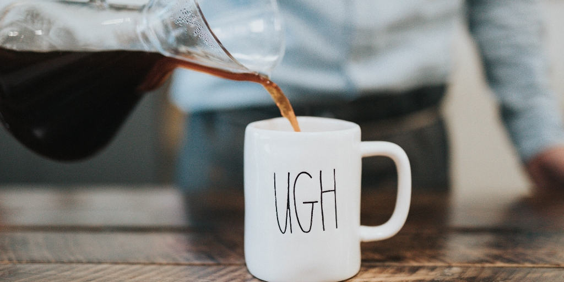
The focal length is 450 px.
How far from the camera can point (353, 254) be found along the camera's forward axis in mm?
506

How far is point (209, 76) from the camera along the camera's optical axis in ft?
3.06

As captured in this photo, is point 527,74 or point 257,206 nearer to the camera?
point 257,206

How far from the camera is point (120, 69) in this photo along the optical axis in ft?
1.61

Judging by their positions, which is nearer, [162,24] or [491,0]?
[162,24]

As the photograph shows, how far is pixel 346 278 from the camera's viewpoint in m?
0.50

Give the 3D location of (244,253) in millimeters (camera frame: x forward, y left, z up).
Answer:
(582, 48, -143)

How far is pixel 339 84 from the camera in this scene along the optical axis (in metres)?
0.92

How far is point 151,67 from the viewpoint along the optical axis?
499mm

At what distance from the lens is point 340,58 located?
2.97 ft

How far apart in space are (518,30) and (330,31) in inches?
17.8

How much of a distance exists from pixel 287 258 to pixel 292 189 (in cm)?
8

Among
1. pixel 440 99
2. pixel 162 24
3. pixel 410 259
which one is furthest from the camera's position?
pixel 440 99

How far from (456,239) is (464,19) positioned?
0.69 metres

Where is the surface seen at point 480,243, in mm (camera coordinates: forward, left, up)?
(620, -271, -139)

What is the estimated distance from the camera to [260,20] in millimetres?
531

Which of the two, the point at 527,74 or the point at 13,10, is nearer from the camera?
the point at 13,10

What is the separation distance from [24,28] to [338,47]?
58cm

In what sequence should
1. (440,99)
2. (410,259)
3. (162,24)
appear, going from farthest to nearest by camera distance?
(440,99) → (410,259) → (162,24)

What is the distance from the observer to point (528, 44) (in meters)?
1.02

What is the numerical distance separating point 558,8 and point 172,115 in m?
1.65

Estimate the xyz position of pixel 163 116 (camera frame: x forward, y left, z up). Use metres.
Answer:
(2.08, 0.54, 0.11)

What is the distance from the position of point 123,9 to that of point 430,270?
0.45 metres
